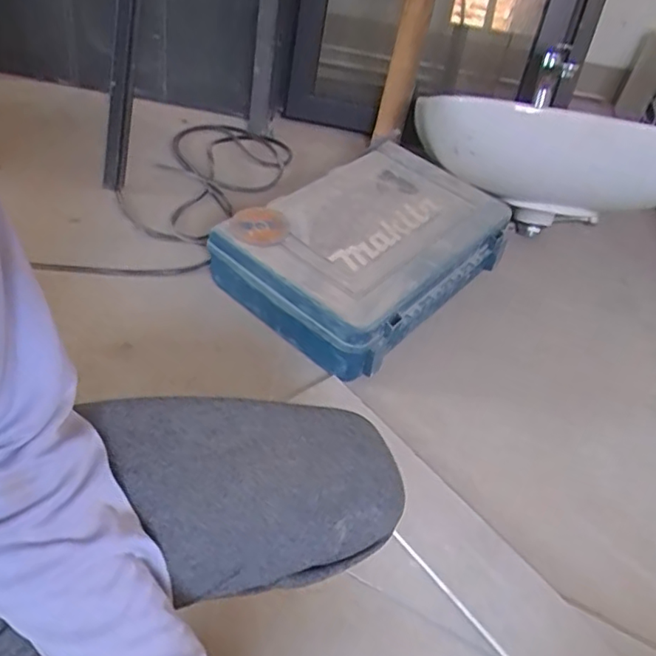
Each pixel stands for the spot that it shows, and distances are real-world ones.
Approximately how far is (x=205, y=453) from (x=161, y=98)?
1.014 m

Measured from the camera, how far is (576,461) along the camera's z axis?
78.4 cm

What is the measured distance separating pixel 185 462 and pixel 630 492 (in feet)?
2.064

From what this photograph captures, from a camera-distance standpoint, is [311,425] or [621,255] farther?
[621,255]

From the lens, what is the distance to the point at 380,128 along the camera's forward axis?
113.3cm

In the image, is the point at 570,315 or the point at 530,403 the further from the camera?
the point at 570,315

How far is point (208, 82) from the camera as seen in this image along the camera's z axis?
1164mm

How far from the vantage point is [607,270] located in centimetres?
108.8

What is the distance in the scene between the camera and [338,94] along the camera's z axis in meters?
1.287

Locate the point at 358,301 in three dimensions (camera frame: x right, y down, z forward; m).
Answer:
(0.041, -0.036, 0.784)

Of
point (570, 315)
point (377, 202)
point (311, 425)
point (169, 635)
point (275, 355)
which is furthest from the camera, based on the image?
point (570, 315)

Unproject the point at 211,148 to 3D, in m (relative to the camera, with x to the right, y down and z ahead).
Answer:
(-0.223, -0.345, 1.120)

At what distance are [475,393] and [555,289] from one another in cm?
29.4

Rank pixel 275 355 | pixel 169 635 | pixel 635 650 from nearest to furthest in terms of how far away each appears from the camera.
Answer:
pixel 169 635 → pixel 635 650 → pixel 275 355

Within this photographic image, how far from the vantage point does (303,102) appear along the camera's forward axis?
121.4 cm

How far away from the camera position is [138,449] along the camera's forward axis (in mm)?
394

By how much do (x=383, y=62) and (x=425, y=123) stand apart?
0.438m

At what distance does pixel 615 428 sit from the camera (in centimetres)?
88.5

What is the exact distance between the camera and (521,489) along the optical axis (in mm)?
741

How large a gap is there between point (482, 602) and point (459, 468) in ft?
0.557

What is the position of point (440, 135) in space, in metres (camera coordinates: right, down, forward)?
(0.196, -0.335, 1.017)

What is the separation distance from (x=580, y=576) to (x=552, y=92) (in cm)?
85.4

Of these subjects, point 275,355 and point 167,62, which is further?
point 167,62
